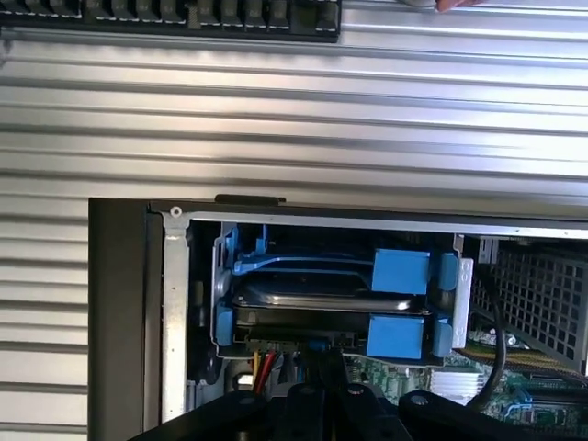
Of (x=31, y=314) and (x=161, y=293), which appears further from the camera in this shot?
(x=31, y=314)

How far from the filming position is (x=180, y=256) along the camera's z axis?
0.522 ft

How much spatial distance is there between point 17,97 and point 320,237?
31.4cm

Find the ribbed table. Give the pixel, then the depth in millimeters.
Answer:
(275, 118), 327 millimeters

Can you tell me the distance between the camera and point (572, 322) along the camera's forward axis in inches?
6.89

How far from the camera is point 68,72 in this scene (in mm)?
323

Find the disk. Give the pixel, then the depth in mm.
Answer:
(316, 299), 182 mm

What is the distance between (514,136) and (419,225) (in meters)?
0.240

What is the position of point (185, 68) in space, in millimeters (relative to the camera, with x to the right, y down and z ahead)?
(-97, -141, 323)

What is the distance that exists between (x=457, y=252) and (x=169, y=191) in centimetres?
25.4

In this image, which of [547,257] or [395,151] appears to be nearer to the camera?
[547,257]

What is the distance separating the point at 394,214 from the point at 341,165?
0.586 ft

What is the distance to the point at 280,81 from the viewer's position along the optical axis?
0.324 meters

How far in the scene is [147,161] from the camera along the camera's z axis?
330 mm

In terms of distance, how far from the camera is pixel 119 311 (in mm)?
160

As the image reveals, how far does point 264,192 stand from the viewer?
332 millimetres

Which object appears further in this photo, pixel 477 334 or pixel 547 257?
pixel 477 334

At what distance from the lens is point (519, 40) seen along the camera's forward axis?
32.1 centimetres

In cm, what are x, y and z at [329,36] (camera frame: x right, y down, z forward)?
(3.1, -16.0, 30.5)
